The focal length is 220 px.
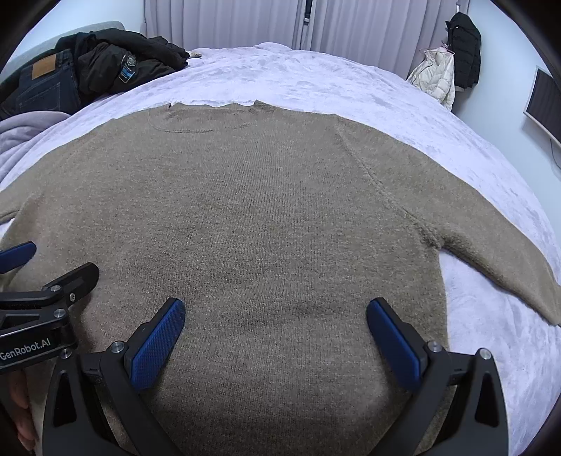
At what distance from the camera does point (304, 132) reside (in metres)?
0.200

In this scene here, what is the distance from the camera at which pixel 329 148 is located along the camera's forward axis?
18.2cm

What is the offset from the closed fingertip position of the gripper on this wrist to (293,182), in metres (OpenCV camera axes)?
(0.012, -0.077, 0.021)

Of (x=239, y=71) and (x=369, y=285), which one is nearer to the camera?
(x=369, y=285)

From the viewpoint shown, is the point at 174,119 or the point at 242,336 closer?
the point at 242,336

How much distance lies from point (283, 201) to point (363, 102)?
1.023ft

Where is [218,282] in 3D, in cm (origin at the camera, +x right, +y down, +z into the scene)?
(-2.7, 2.1, 10.2)

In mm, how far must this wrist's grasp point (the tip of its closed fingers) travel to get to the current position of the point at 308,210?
58

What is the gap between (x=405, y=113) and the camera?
11.79 inches

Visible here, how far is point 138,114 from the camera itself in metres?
0.226

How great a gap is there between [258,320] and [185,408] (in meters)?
0.054

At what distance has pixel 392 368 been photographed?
0.222ft

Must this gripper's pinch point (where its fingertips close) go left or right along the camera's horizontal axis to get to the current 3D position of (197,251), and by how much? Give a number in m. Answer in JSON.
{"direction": "left", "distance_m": 0.044}

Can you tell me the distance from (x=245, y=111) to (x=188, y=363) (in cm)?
26.8

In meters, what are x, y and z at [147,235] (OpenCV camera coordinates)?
(-0.080, -0.002, 0.120)

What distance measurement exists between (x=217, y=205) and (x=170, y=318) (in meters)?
0.078

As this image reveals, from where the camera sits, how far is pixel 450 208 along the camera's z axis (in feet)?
0.481

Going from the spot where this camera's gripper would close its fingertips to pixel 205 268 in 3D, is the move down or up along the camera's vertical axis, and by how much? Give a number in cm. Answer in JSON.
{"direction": "up", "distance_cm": 2.1}

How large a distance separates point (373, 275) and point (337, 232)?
1.30 inches

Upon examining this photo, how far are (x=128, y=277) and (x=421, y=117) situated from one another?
19.80 inches

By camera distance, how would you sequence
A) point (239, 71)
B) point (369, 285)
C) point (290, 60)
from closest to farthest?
1. point (369, 285)
2. point (239, 71)
3. point (290, 60)

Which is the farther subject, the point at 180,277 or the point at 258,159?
the point at 258,159

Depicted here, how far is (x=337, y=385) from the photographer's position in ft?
0.238

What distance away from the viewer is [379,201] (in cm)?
14.1

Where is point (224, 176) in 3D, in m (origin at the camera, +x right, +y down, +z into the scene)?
(-0.037, -0.047, 0.153)

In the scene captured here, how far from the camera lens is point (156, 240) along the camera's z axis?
118 millimetres

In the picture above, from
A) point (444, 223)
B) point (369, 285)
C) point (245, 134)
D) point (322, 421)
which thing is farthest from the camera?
point (245, 134)
